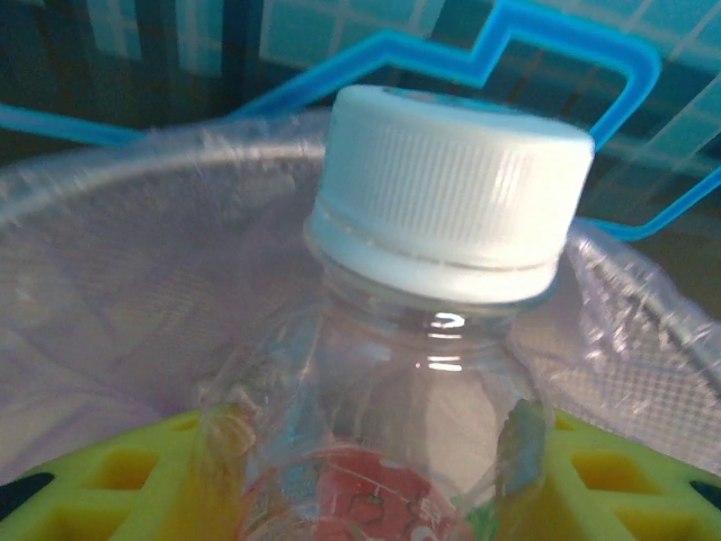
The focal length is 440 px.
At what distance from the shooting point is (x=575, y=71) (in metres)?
0.255

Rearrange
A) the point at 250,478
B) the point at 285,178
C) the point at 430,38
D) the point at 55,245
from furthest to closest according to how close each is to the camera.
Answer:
the point at 430,38 → the point at 285,178 → the point at 55,245 → the point at 250,478

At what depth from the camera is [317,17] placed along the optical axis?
227mm

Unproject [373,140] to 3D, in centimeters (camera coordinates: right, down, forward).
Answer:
(0.2, -2.0, 6.8)

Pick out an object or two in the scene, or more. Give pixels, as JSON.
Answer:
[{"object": "clear plastic bottle", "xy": [439, 339]}]

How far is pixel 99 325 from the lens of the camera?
0.455 feet

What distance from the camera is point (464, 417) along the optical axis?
0.071m

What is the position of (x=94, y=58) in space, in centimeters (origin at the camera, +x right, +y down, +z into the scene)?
(-14.9, -11.9, 24.3)

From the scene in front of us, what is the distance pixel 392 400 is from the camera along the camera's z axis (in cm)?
7.2

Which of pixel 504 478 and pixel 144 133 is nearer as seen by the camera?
pixel 504 478

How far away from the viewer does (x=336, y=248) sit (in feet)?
0.243

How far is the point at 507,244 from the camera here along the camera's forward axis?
70 mm

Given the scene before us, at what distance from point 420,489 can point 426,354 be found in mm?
21

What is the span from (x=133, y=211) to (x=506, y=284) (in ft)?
0.355

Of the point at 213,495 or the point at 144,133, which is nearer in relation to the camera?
the point at 213,495

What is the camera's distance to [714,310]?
50.3cm

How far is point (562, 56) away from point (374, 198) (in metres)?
0.237

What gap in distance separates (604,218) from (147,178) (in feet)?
1.178
